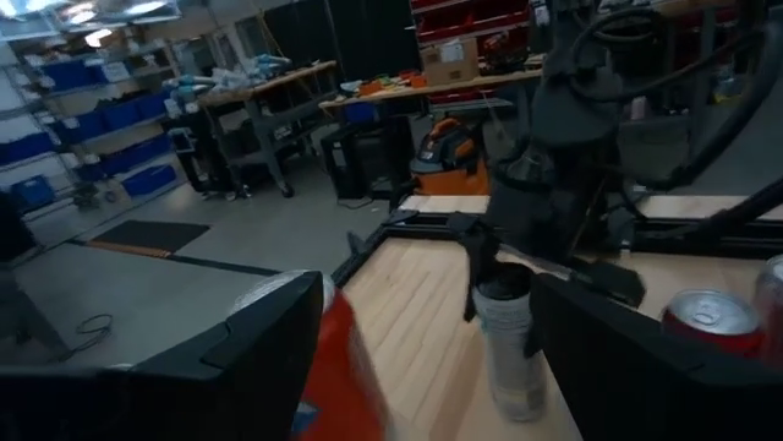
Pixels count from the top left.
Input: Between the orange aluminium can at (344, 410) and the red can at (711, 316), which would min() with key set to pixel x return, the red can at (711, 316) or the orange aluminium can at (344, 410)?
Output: the orange aluminium can
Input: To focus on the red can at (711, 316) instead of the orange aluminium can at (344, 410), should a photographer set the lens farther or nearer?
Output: farther
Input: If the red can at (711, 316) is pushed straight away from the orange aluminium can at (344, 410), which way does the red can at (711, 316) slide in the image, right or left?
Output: right
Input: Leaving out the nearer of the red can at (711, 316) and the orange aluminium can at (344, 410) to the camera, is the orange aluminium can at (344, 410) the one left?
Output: no
